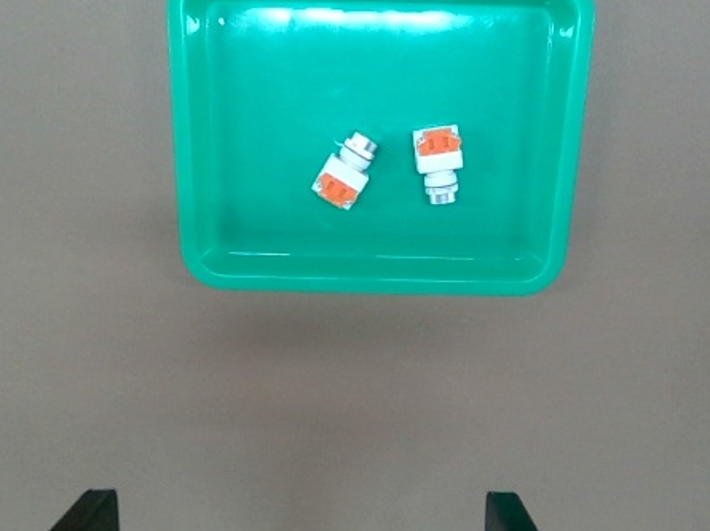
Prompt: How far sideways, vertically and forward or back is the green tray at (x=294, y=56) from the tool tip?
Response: left by 1.2 inches, up by 8.3 inches and forward by 14.5 inches

